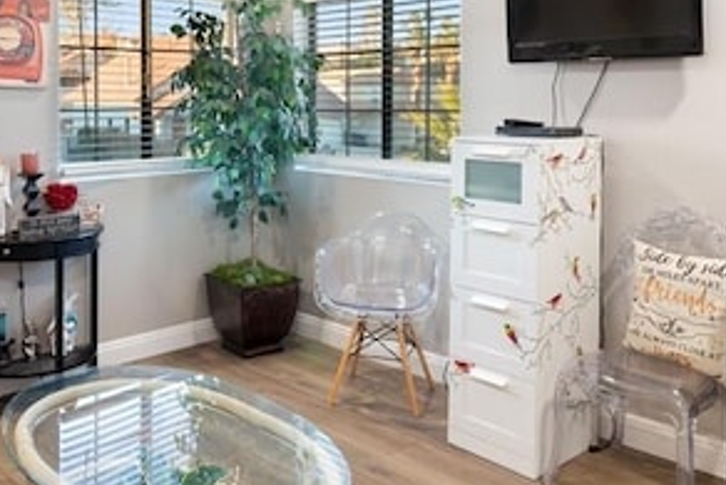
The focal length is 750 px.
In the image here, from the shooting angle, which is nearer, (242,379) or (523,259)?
(523,259)

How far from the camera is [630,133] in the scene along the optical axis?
3.38 metres

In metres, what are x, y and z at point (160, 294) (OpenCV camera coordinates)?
(-1.21, 0.30, 4.43)

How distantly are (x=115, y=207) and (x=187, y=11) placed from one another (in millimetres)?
1259

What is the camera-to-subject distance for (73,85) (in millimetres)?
3861

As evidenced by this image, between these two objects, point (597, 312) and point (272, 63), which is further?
point (272, 63)

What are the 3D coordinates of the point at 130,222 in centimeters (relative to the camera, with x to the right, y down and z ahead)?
(-134, -12, 422)

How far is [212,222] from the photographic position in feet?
15.2

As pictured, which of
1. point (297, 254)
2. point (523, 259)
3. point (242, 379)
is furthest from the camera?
point (297, 254)

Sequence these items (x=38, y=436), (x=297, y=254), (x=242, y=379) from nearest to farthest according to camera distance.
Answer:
1. (x=38, y=436)
2. (x=242, y=379)
3. (x=297, y=254)

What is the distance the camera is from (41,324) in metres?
3.85

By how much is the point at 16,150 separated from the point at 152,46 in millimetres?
1041

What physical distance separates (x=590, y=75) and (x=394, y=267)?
57.2 inches

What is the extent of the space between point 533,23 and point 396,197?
1.25 meters

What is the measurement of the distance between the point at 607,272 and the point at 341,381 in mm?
1407

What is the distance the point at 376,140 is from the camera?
4404mm

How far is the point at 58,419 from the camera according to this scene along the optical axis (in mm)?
2514

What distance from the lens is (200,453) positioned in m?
2.39

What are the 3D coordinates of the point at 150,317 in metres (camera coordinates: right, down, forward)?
(-1.26, 0.43, 4.40)

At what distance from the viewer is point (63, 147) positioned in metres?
3.85

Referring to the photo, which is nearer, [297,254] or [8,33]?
[8,33]

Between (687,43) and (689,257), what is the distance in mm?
846

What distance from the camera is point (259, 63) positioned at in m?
4.12
